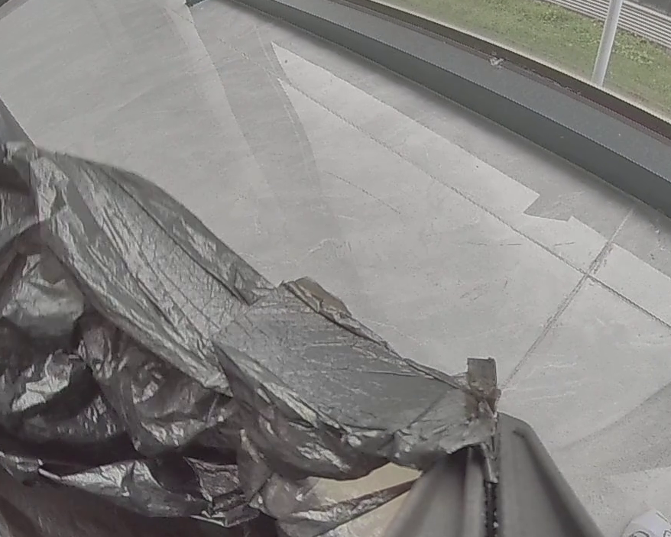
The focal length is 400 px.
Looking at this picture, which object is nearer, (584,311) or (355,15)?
(584,311)

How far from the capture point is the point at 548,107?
1.275ft

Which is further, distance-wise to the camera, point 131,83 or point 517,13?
point 131,83

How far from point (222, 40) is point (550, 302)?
809mm

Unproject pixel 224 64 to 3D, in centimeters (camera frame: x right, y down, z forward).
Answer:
(-22.9, -36.6, 70.7)

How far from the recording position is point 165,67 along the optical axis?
76.8 cm

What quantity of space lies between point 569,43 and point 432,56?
0.20 metres

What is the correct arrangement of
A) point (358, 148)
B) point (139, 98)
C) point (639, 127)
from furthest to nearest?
point (139, 98) > point (358, 148) > point (639, 127)

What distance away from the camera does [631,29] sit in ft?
0.92

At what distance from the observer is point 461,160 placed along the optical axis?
439mm

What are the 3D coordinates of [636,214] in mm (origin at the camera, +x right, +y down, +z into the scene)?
(315, -52, 332)

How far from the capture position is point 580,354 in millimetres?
289

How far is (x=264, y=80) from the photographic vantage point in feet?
2.10

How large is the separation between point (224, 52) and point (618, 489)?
35.26 inches

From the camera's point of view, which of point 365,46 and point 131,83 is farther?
point 131,83

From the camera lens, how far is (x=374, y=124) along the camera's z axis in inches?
20.13

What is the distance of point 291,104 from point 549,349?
49.3cm

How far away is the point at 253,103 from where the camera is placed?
0.61 meters

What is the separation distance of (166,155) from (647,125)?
0.66m

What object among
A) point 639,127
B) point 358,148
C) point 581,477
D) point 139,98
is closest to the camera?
point 581,477

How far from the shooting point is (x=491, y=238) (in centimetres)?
37.3

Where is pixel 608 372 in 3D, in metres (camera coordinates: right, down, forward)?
(0.219, 0.096, 0.273)

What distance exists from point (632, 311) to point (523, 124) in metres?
0.26
